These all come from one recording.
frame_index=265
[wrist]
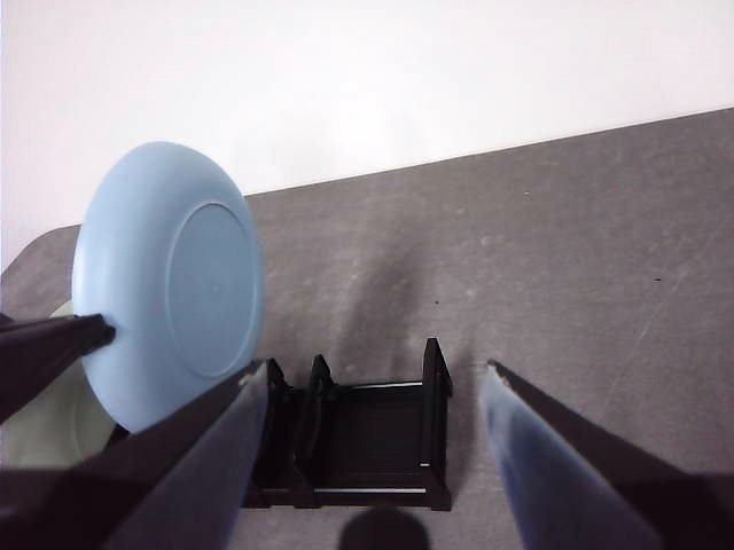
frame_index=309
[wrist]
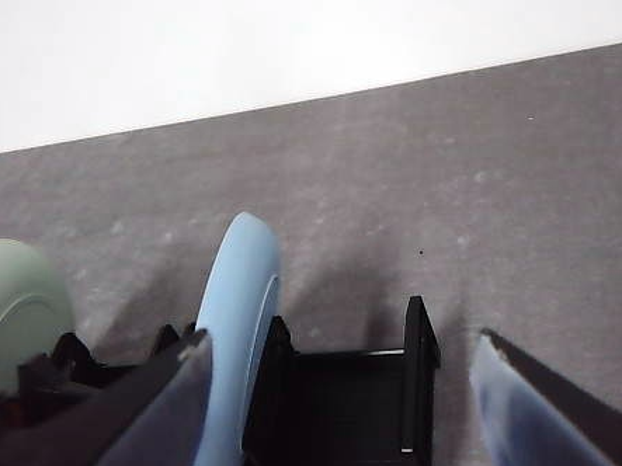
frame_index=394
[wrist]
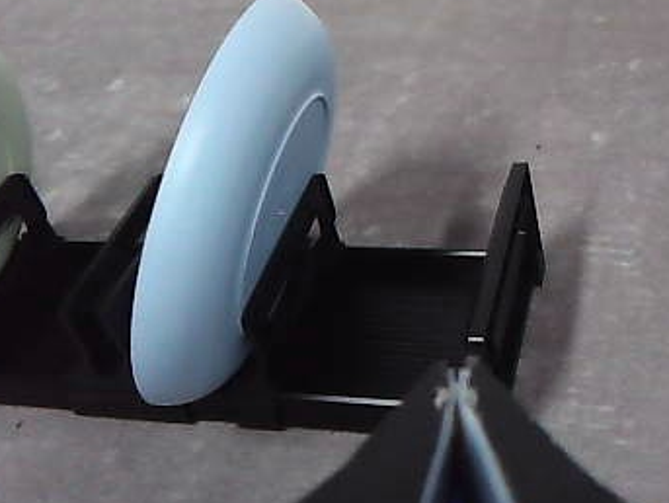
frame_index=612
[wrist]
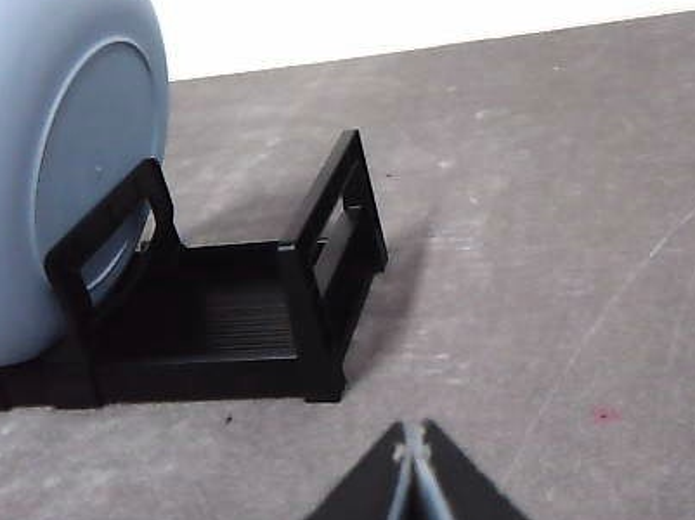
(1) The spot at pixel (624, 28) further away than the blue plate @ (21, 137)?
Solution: Yes
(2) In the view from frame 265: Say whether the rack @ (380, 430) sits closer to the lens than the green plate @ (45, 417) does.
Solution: No
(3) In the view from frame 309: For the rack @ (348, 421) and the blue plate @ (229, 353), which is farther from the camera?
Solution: The rack
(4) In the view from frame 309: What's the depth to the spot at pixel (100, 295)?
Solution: 68.3 centimetres
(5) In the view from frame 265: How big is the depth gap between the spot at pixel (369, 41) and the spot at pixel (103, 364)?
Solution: 41.0 centimetres
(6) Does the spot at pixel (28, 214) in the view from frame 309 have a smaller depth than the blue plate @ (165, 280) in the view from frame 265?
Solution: No
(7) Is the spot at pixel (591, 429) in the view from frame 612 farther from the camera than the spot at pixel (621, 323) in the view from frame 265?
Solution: No
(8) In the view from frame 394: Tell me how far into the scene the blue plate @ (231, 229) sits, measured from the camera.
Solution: 34.8 centimetres
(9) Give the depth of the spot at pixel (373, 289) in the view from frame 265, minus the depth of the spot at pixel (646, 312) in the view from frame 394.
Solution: 19.5 centimetres
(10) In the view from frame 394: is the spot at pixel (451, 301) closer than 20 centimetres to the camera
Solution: No
